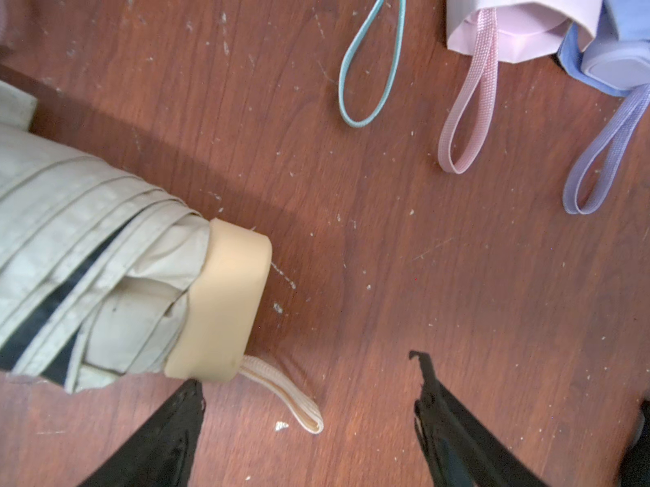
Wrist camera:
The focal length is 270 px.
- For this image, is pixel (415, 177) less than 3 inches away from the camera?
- nope
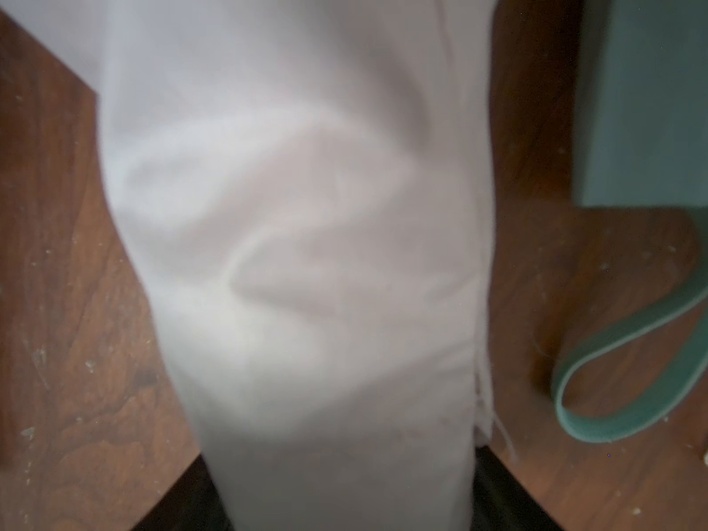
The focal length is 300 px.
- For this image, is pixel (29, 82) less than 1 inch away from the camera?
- nope
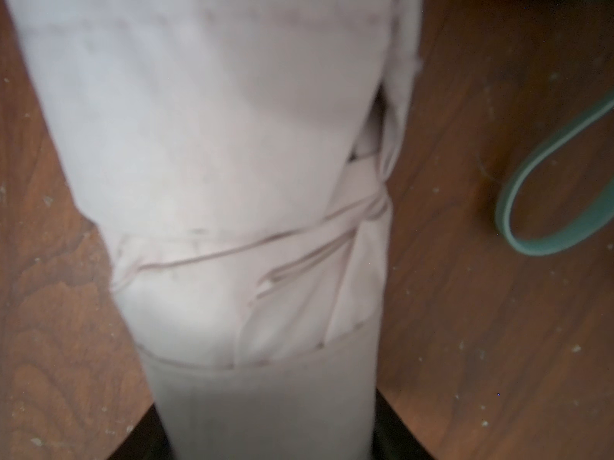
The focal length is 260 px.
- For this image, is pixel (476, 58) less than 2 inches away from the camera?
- nope
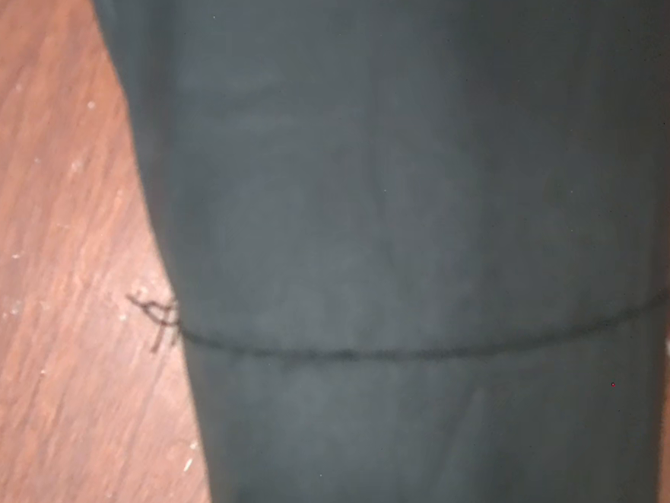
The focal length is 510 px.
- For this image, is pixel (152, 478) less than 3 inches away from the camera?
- nope
